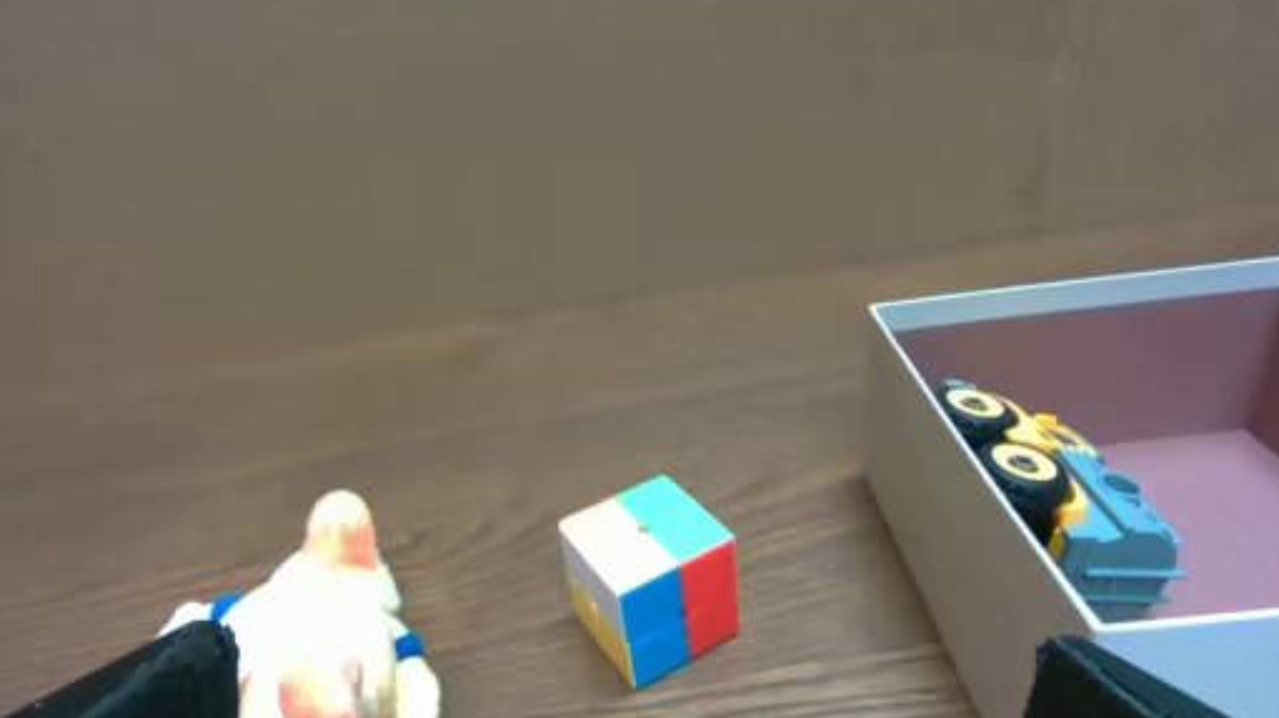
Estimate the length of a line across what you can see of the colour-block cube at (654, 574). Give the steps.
Actual span ≈ 6.6 cm
Opposite edges: (616, 497), (695, 656)
Apparent span = sqrt((695 - 616)^2 + (656 - 497)^2) = 178 px
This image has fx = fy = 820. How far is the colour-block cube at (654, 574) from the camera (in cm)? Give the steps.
Depth = focal length * actual span / apparent span = 820 * 6.6 / 178 = 30.4 cm
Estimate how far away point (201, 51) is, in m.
0.50
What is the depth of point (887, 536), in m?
0.35
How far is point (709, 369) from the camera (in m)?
0.50
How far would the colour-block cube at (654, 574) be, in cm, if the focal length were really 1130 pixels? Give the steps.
Depth = focal length * actual span / apparent span = 1130 * 6.6 / 178 = 41.9 cm
